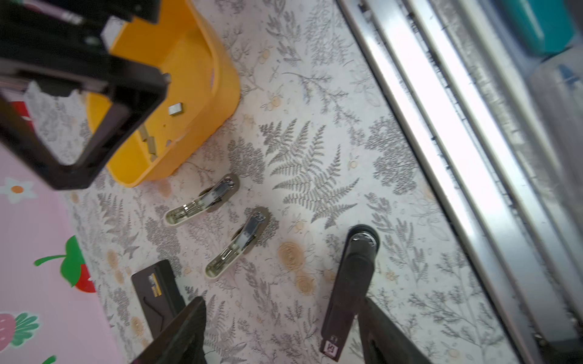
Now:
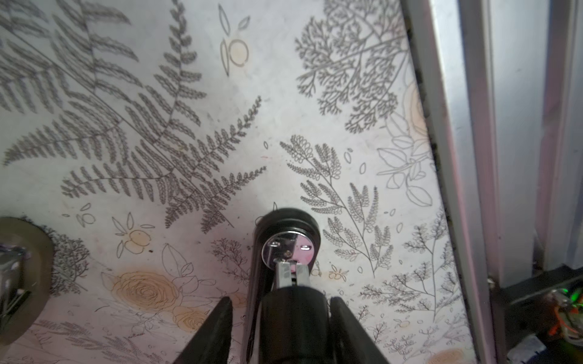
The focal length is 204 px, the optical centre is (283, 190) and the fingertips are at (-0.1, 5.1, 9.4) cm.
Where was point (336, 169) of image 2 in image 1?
[389, 209]
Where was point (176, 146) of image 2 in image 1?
[325, 190]
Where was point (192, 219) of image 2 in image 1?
[322, 221]
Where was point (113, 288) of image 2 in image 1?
[278, 249]
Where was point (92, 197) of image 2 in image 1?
[291, 204]
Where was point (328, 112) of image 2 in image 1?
[385, 185]
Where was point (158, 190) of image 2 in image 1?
[313, 205]
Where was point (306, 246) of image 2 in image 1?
[371, 241]
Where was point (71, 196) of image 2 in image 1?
[284, 202]
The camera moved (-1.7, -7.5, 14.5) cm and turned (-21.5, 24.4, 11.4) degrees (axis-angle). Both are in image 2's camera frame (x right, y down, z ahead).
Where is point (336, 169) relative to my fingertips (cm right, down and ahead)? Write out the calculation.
Match in image 1: (389, 209)
Lens distortion: small, but non-square pixels can throw off triangulation
Depth by eye ≈ 10.1 cm
Right of the camera = (x - centre x) * depth / focal length = (336 - 283) * 10.1 / 204 = 2.6 cm
Down from the camera = (y - centre y) * depth / focal length = (169 - 190) * 10.1 / 204 = -1.0 cm
Offset = (right, down, depth) - fingertips = (2.6, -1.0, 10.1) - (-0.1, 5.1, 9.4) = (2.7, -6.1, 0.7) cm
Between the fingers? no
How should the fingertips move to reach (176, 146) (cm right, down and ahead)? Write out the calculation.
Match in image 1: (325, 190)
Lens distortion: small
Corrected for the turn = (325, 190) rotated by (21.5, -24.4, -11.4) degrees = (227, 109)
Parallax in x = 227 - 176 = 51 px
Pixels from centre = 227 - 283 = -56 px
Depth = (focal length * move right - pixels from centre * move ahead) / parallax = (204 * (-1.7) - (-56) * 14.5) / 51 = (-346.8 - (-812)) / 51 = 465.2 / 51 = 9.1 cm
Right of the camera = (x - centre x) * depth / focal length = (176 - 283) * 9.1 / 204 = -4.8 cm
Down from the camera = (y - centre y) * depth / focal length = (146 - 190) * 9.1 / 204 = -2.0 cm
Offset = (right, down, depth) - fingertips = (-4.8, -2.0, 9.1) - (-0.1, 5.1, 9.4) = (-4.7, -7.1, -0.3) cm
Between the fingers? no
